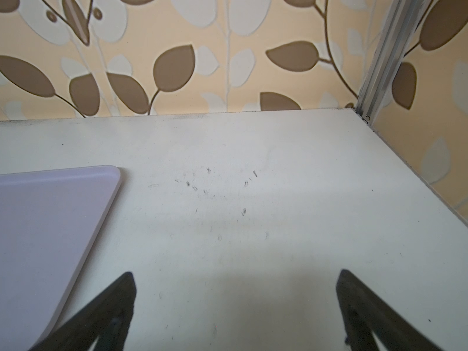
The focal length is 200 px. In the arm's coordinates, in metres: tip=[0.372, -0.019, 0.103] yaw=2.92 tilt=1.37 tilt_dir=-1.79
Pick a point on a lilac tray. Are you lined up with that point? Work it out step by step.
Lilac tray: at (25, 221)
Going straight down, the gripper lands at: (238, 342)
Error right in the image ≈ -0.262 m
Error up in the image ≈ 0.111 m
Image right, in the arm's axes = (cos(yaw), sin(yaw)) = (cos(2.92), sin(2.92)) = (-0.976, 0.220)
Image up, in the arm's axes = (-sin(yaw), cos(yaw)) = (-0.220, -0.976)
Move = error right × image right + error up × image up = -0.262 × (-0.976, 0.220) + 0.111 × (-0.220, -0.976) = (0.231, -0.166) m
Target = tip + move = (0.372, -0.019) + (0.231, -0.166) = (0.603, -0.185) m
Length of the move = √(0.231² + (-0.166)²) = 0.284 m
Lined up (within 0.02 m)? 0.284 ≥ 0.02, so no
